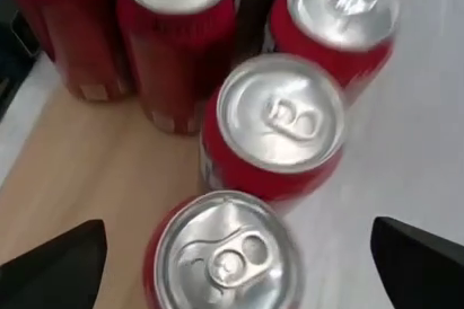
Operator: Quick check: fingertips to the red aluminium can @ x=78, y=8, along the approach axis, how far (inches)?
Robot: 4.5 in more.
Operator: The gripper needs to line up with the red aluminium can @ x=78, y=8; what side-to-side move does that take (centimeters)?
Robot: Best guess: 7.6 cm to the left.
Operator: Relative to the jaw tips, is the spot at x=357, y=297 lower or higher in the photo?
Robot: In the photo, the spot at x=357, y=297 appears lower than the jaw tips.
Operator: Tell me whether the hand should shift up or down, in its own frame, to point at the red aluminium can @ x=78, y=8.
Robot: Go up.
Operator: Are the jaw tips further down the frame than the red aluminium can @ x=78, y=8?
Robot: Yes.
